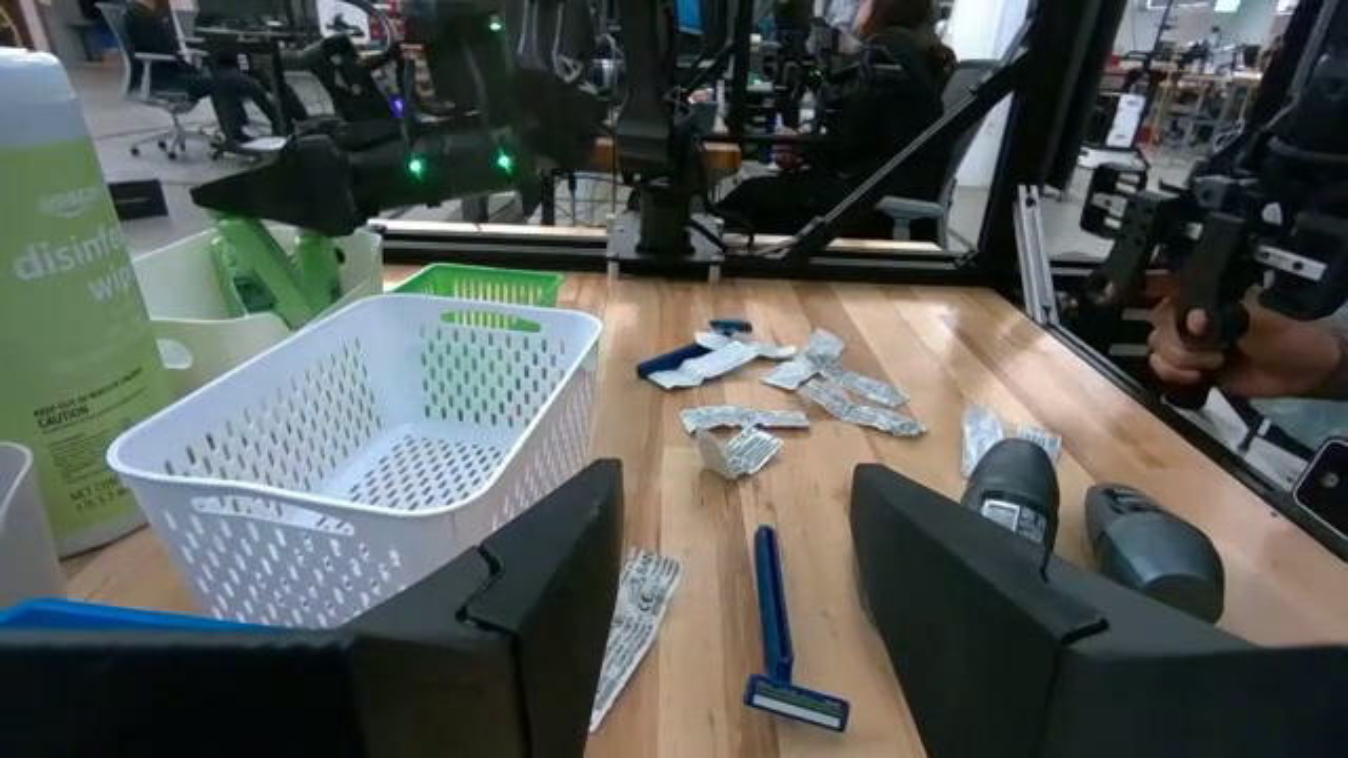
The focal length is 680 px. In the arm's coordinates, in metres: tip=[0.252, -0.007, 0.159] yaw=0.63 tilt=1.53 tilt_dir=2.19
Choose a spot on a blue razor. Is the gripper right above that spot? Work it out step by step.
Blue razor: pixel (780, 630)
Where the gripper would land: below the picture
Offset right in the picture ≈ 0.038 m
Offset up in the picture ≈ 0.121 m
Picture right, in the arm's axes = (cos(yaw), sin(yaw)) = (cos(0.63), sin(0.63)) = (0.808, 0.589)
Picture up, in the arm's axes = (-sin(yaw), cos(yaw)) = (-0.589, 0.808)
Move = offset right × picture right + offset up × picture up = 0.038 × (0.808, 0.589) + 0.121 × (-0.589, 0.808) = (-0.041, 0.120) m
Target = tip + move = (0.252, -0.007) + (-0.041, 0.120) = (0.211, 0.113) m
Length of the move = √((-0.041)² + 0.120²) = 0.127 m
Lined up (within 0.02 m)? 0.127 ≥ 0.02, so no
